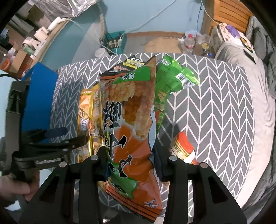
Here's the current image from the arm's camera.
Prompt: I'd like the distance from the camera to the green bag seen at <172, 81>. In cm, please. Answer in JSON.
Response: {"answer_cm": 14.8}

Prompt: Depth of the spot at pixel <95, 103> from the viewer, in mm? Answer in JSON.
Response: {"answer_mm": 172}

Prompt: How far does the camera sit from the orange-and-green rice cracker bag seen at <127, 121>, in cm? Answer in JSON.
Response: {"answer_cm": 7.4}

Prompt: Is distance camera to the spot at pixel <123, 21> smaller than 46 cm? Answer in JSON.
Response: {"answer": false}

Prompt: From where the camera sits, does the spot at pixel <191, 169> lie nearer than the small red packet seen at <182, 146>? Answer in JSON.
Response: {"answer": true}

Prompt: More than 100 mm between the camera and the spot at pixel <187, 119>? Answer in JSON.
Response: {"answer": true}

